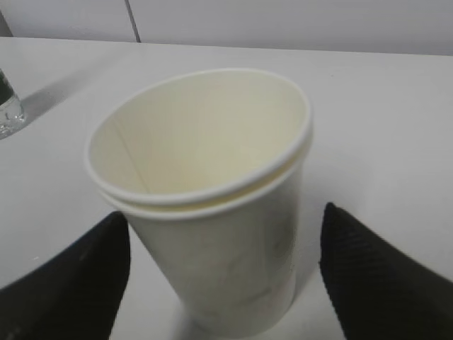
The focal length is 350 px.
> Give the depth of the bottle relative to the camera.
about 32.6 centimetres
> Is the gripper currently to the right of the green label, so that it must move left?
yes
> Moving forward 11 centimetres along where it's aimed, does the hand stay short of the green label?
yes
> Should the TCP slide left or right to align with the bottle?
left
